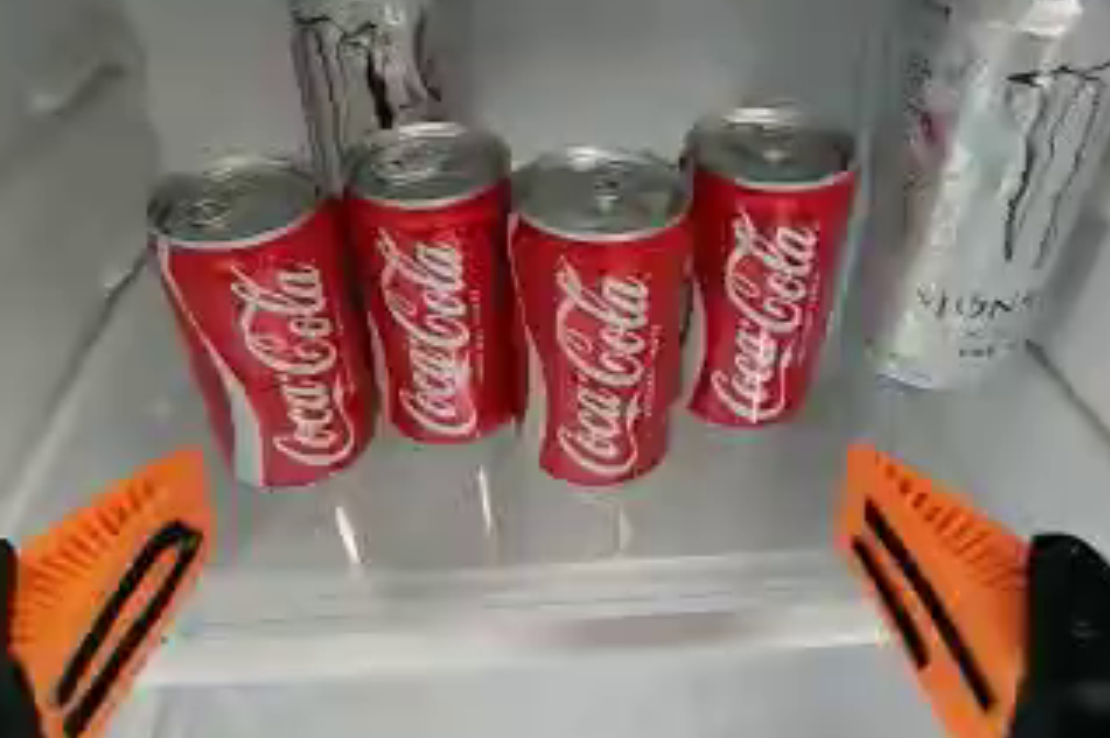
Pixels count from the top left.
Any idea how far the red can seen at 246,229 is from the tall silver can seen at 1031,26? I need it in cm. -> 22.8
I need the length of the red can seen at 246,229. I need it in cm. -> 10.7
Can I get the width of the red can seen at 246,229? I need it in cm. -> 5.0
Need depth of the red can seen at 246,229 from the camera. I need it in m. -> 0.236
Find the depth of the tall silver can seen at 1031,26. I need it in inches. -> 9.2
